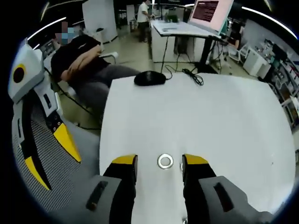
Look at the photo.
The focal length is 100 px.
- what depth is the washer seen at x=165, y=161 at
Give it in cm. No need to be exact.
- ~20 centimetres.
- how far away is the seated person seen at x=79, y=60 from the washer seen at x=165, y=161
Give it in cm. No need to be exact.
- ~91 centimetres.
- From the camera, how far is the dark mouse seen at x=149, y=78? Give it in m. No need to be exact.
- ~0.33 metres.
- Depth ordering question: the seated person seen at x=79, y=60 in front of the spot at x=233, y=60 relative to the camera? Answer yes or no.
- Yes.
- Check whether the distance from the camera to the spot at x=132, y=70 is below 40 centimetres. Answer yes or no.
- No.
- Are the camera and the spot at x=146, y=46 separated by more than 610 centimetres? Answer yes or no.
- No.
